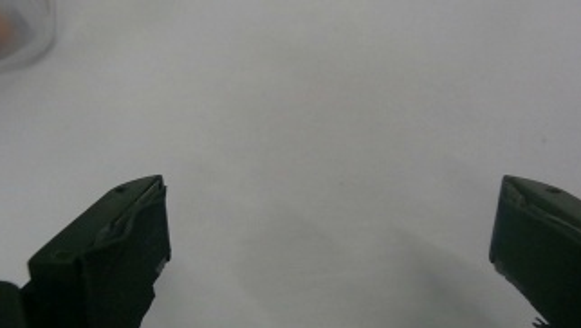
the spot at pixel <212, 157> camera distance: 6 inches
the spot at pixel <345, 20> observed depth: 7 inches
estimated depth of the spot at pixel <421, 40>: 7 inches
